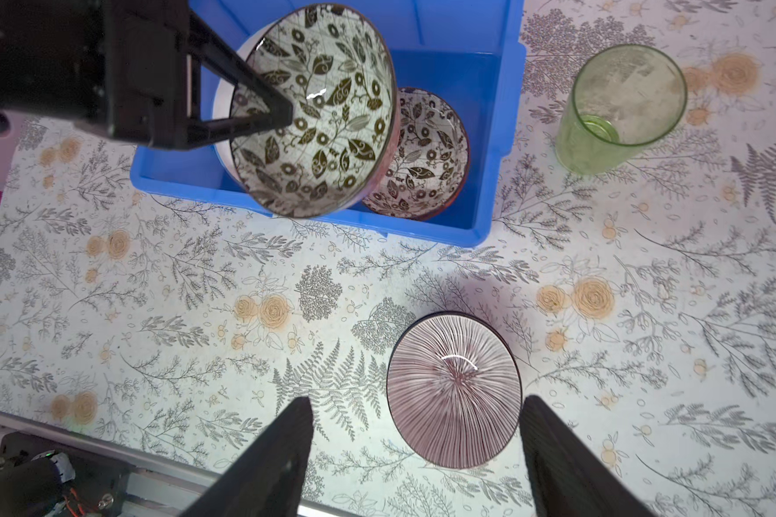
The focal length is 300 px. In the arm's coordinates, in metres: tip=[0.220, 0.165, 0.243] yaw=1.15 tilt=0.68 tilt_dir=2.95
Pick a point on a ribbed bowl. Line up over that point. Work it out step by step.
Ribbed bowl: at (454, 390)
Spot straight below the gripper: (450, 342)
Error right in the image ≈ 0.001 m
Error up in the image ≈ -0.044 m
Image right, in the arm's axes = (cos(yaw), sin(yaw)) = (cos(1.15), sin(1.15)) = (0.408, 0.913)
Image up, in the arm's axes = (-sin(yaw), cos(yaw)) = (-0.913, 0.408)
Move = error right × image right + error up × image up = 0.001 × (0.408, 0.913) + (-0.044) × (-0.913, 0.408) = (0.041, -0.017) m
New position = tip + move = (0.220, 0.165) + (0.041, -0.017) = (0.261, 0.148) m
Length of the move = √(0.041² + (-0.017)²) = 0.044 m
Already lined up (within 0.02 m)? 0.044 ≥ 0.02, so no
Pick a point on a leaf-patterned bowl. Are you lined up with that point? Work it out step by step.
Leaf-patterned bowl: at (314, 112)
Spot straight below the gripper: (450, 342)
Error right in the image ≈ -0.090 m
Error up in the image ≈ 0.165 m
Image right, in the arm's axes = (cos(yaw), sin(yaw)) = (cos(1.15), sin(1.15)) = (0.408, 0.913)
Image up, in the arm's axes = (-sin(yaw), cos(yaw)) = (-0.913, 0.408)
Move = error right × image right + error up × image up = -0.090 × (0.408, 0.913) + 0.165 × (-0.913, 0.408) = (-0.187, -0.015) m
New position = tip + move = (0.220, 0.165) + (-0.187, -0.015) = (0.033, 0.150) m
Length of the move = √((-0.187)² + (-0.015)²) = 0.188 m
Lined up (within 0.02 m)? 0.188 ≥ 0.02, so no
